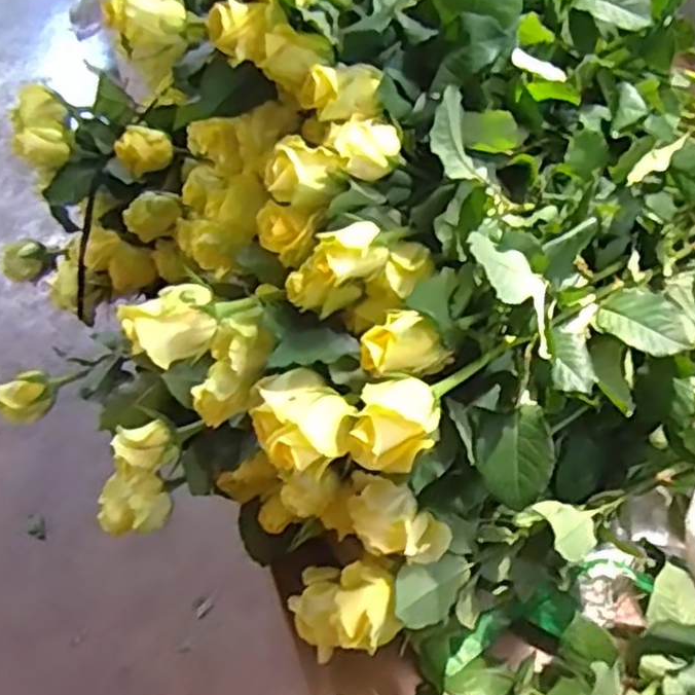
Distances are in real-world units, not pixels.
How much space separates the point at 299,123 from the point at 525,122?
16.9cm

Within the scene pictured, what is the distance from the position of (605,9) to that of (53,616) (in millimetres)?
1379

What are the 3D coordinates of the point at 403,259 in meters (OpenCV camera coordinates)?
(0.037, -0.058, 0.478)

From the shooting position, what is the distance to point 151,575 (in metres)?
1.434

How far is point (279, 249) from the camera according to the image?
0.491m

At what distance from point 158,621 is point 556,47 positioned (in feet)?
4.017

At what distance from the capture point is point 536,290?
0.451m

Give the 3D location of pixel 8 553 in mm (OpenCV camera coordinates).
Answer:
(-657, 400, 1496)

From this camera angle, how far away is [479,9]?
48.4cm

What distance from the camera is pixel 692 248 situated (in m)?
0.660

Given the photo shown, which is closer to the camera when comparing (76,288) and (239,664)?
(76,288)

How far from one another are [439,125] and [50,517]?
4.312 feet

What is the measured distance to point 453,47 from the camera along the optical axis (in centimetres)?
47.3

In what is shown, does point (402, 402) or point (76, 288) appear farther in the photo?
point (76, 288)

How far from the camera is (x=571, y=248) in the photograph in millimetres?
476

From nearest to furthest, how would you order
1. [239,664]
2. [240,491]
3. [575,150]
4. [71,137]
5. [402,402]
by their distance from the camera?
[402,402] → [575,150] → [240,491] → [71,137] → [239,664]

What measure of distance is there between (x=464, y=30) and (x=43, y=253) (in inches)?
23.16

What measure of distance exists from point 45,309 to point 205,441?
1.414 meters

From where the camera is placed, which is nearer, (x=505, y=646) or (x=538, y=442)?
(x=538, y=442)

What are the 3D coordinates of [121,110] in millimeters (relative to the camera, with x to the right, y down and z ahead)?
(-245, -259, 810)

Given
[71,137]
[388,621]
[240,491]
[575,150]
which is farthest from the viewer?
[71,137]

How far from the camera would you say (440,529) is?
515 millimetres

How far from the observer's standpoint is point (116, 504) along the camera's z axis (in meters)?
0.606
